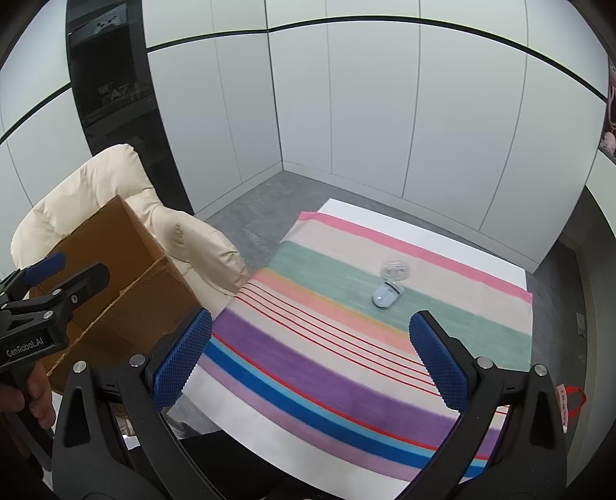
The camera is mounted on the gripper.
pixel [197, 237] distance from lens: 44.0 cm.
pixel [321, 182] distance to camera: 154.4 cm.
pixel [367, 171] distance from lens: 128.0 cm.
range pixel [367, 171] to pixel [439, 63]: 74.0 cm.
closest to lens, pixel [419, 405] or pixel [439, 63]: Pixel [419, 405].
pixel [472, 252] depth value: 44.6 cm.
pixel [245, 62] range from camera: 102.6 cm.
